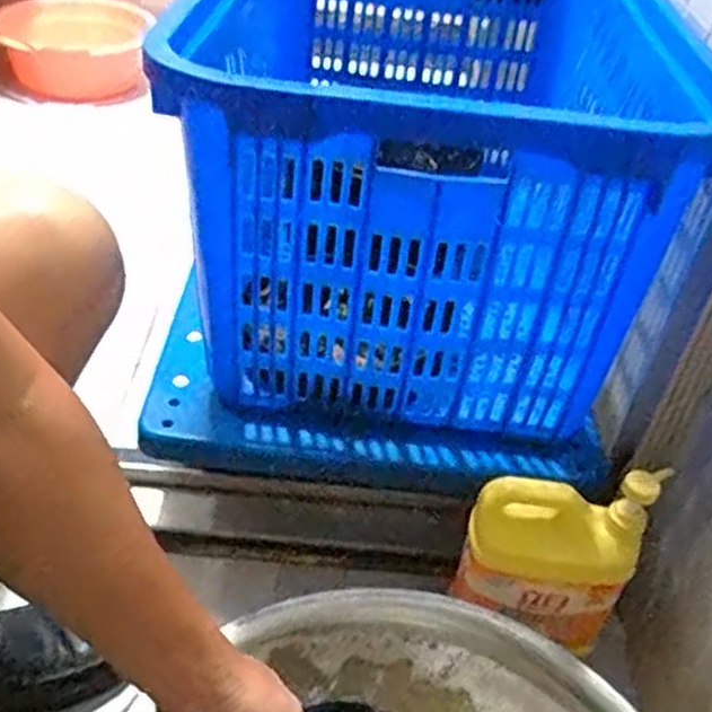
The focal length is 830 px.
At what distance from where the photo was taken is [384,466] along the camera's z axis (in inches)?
31.72

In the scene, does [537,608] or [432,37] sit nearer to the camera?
[537,608]

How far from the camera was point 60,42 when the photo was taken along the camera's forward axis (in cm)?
164.7

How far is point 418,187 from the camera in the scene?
0.631m

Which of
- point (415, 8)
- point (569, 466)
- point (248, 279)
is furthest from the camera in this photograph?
point (415, 8)

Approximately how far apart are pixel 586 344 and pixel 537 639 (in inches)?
10.36

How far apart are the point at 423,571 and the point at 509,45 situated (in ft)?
2.370

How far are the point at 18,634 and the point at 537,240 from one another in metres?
0.562

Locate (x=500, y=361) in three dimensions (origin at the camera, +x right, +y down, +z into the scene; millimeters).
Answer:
(127, 5, 731)

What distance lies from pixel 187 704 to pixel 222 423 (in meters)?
0.315

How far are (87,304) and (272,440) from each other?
28.8 cm

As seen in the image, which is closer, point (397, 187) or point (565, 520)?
point (397, 187)

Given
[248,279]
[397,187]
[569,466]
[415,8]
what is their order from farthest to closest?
[415,8], [569,466], [248,279], [397,187]

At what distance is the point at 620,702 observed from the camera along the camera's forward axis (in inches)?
25.70

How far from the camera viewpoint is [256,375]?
0.788 m

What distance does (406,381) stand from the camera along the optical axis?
2.513 feet

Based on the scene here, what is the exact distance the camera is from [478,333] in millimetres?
713

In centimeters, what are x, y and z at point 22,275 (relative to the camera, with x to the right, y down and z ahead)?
(-21.7, -5.2, 53.5)

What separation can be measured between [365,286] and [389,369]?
10.2cm

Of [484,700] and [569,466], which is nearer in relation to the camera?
[484,700]

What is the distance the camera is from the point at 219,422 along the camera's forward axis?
80.7 centimetres

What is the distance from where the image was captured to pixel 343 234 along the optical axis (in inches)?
26.19

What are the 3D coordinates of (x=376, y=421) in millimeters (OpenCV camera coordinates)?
(20, 64, 802)
